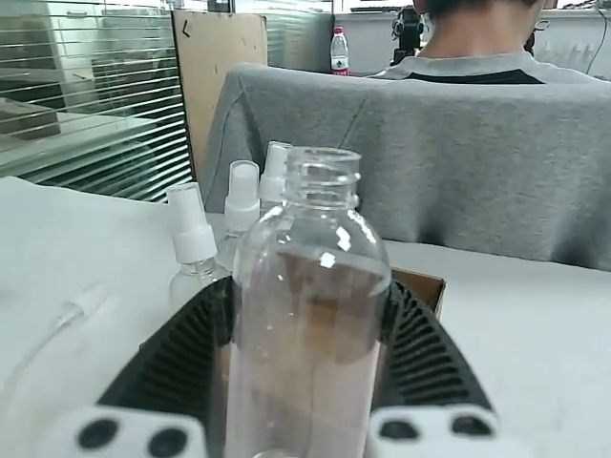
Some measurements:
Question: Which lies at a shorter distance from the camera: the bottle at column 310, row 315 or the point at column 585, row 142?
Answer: bottle at column 310, row 315

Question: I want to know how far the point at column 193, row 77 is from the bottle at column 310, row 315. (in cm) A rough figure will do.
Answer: 112

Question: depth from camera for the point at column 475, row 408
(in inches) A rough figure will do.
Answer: 3

